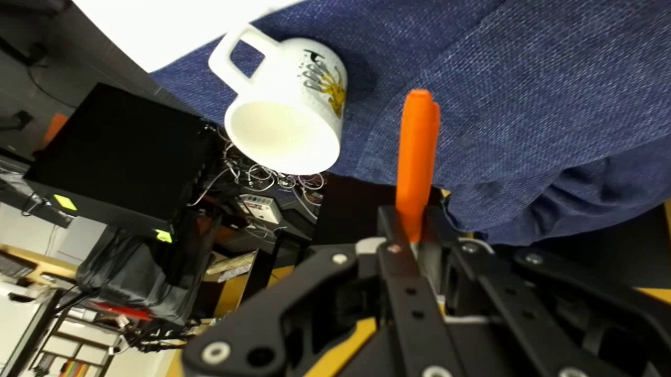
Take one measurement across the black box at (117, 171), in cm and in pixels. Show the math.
Real size ≈ 53.9 cm
Edges: (100, 221), (143, 98)
Apparent size = √((143 − 100)² + (221 − 98)²) = 130 px
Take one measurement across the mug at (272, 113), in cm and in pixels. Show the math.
Real size ≈ 10.3 cm
Edges: (267, 166), (281, 42)
Apparent size = √((281 − 267)² + (166 − 42)²) = 125 px
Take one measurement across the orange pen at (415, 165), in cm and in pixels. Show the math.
Real size ≈ 1.4 cm
Edges: (398, 164), (433, 168)
Apparent size = √((433 − 398)² + (168 − 164)²) = 35 px
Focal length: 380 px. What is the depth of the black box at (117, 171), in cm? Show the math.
Distance = focal length × real size ÷ apparent size = 380 × 53.9 ÷ 130 = 157.6 cm
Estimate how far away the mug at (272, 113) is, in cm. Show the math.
Distance = focal length × real size ÷ apparent size = 380 × 10.3 ÷ 125 = 31.3 cm
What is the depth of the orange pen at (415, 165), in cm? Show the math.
Distance = focal length × real size ÷ apparent size = 380 × 1.4 ÷ 35 = 15.2 cm
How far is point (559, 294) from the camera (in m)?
0.110
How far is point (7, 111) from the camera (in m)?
1.955
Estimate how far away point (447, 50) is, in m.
0.293
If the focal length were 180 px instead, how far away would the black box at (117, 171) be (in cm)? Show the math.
Distance = focal length × real size ÷ apparent size = 180 × 53.9 ÷ 130 = 74.6 cm
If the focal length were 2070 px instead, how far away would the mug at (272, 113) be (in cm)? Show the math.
Distance = focal length × real size ÷ apparent size = 2070 × 10.3 ÷ 125 = 170.6 cm
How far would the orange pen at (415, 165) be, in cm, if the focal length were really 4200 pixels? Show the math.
Distance = focal length × real size ÷ apparent size = 4200 × 1.4 ÷ 35 = 168.0 cm
